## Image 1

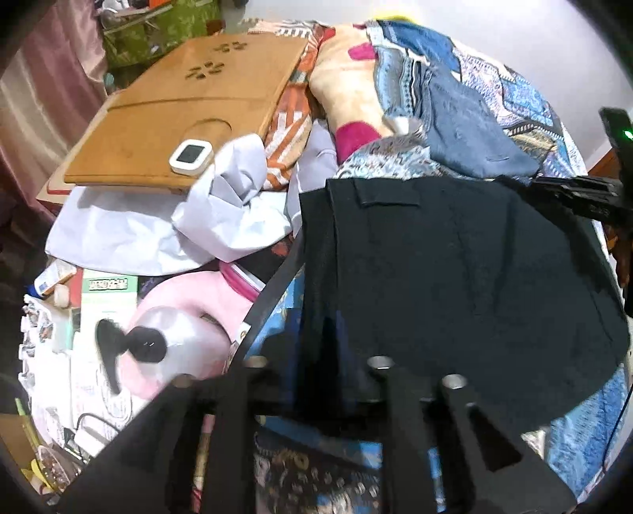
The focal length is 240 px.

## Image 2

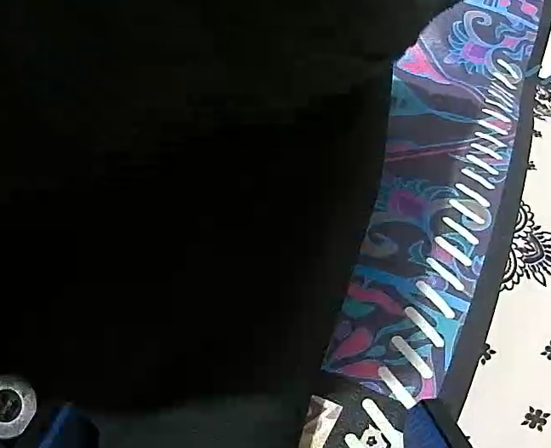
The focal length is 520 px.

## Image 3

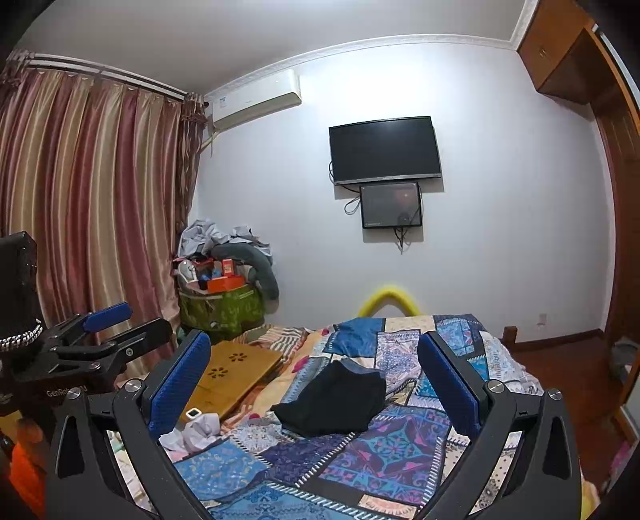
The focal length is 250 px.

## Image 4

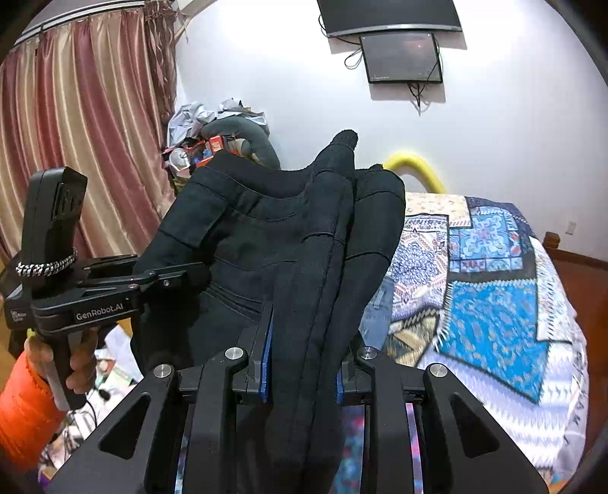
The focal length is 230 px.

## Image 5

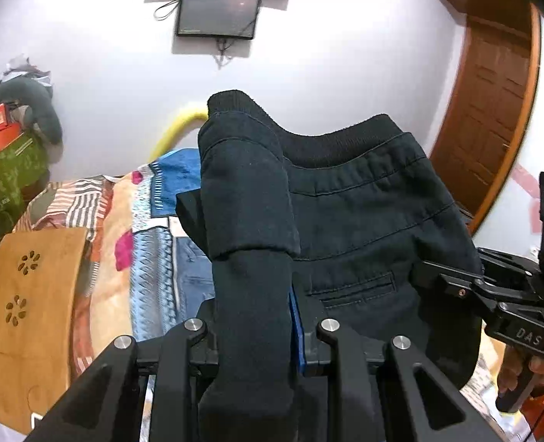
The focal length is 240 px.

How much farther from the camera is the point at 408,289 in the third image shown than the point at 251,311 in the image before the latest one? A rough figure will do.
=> 1.45 m
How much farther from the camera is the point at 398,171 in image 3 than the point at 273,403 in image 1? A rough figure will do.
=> 1.37 m
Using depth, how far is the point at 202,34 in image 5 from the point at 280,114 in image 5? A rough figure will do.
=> 0.68 m
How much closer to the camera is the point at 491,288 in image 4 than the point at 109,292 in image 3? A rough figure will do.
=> 0.83 m
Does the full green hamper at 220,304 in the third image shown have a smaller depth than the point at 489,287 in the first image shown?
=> no
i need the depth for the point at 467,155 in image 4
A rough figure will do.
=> 0.94 m
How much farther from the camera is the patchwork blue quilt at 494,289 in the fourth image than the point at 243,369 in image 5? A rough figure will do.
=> 0.28 m
